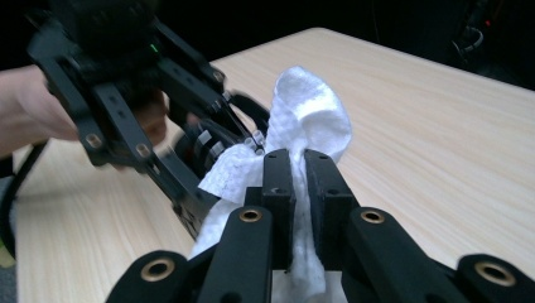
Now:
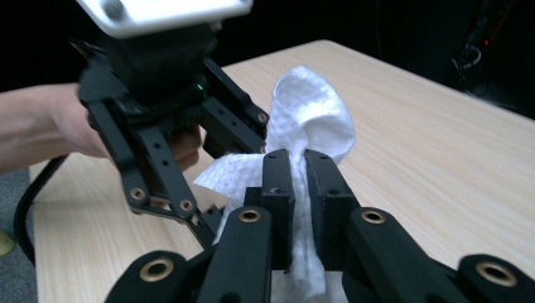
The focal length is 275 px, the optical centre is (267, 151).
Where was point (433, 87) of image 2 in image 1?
[432, 64]
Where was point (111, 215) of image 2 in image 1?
[95, 205]
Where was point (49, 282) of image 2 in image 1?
[28, 275]
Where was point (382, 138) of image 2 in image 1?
[380, 117]
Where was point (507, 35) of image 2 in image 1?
[510, 14]
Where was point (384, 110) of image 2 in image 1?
[381, 89]
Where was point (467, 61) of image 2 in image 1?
[468, 43]
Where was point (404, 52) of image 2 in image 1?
[403, 37]
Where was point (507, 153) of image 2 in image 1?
[513, 126]
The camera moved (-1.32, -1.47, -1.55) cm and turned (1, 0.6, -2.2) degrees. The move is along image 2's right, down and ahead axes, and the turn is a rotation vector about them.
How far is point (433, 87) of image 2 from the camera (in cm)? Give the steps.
Same point in image 1: (432, 64)
Lens distortion: small
Without the rotation = (432, 64) rotated by (-1, -0.6, 2.2) degrees = (430, 76)
Parallax in y = 76 - 87 = -11 px
Pixels from centre = 76 - 151 = -75 px
Depth = (focal length * move down - pixels from centre * move ahead) / parallax = (275 * (-1.47) - (-75) * (-1.55)) / (-11) = (-404.25 - 116.25) / (-11) = -520.5 / (-11) = 47.3 cm
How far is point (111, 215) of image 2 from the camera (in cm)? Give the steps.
Same point in image 1: (95, 205)
Lens distortion: small
Without the rotation = (95, 205) rotated by (-1, -0.6, 2.2) degrees = (88, 204)
Parallax in x = 88 - 111 = -23 px
Pixels from centre = 88 - 267 = -179 px
Depth = (focal length * move right - pixels from centre * move ahead) / parallax = (275 * (-1.32) - (-179) * (-1.55)) / (-23) = (-363 - 277.45) / (-23) = -640.45 / (-23) = 27.8 cm
